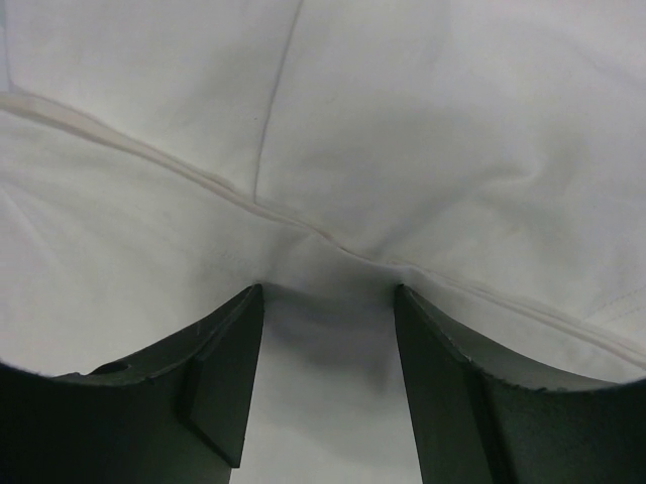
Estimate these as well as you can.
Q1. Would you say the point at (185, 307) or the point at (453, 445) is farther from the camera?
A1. the point at (185, 307)

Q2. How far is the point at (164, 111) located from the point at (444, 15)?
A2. 3.9 inches

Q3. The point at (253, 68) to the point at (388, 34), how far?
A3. 1.8 inches

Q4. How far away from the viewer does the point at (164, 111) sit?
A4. 5.5 inches

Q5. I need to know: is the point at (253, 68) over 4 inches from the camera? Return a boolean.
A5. true

